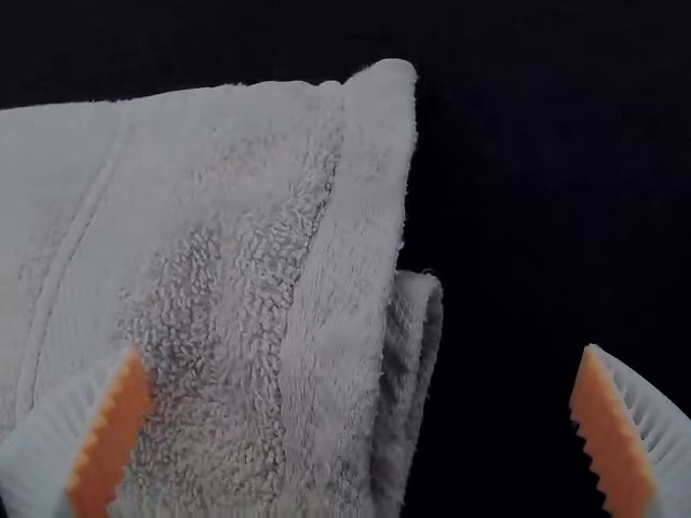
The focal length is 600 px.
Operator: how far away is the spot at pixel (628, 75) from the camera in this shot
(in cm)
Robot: 14.2 cm
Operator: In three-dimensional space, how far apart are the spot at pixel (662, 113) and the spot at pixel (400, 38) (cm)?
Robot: 7.8 cm
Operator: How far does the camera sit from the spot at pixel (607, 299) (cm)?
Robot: 12.8 cm
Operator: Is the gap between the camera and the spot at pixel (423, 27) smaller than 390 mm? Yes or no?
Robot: yes
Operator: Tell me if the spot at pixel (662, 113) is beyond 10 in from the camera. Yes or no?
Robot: no
